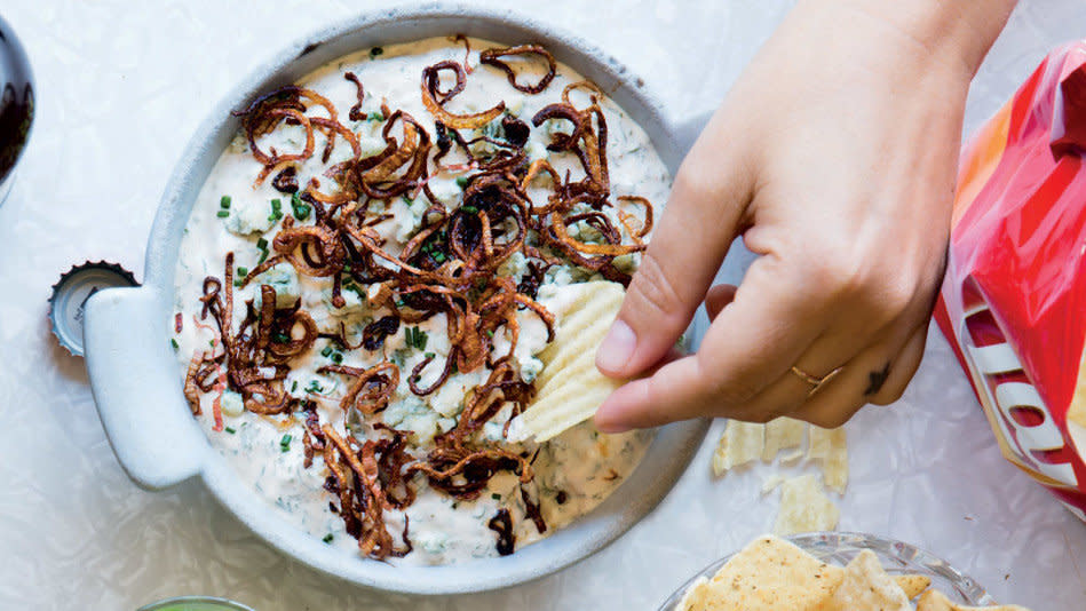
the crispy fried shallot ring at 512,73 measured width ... 1.4 cm
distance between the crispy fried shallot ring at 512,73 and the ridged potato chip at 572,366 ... 9.7 cm
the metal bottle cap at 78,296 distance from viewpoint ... 50.7 cm
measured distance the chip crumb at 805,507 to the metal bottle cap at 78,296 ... 26.0 cm
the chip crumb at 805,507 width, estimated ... 2.0 cm
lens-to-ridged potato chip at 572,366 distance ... 46.3 cm
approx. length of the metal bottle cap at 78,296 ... 3.0 cm
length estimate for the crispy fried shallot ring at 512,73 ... 2.5 cm
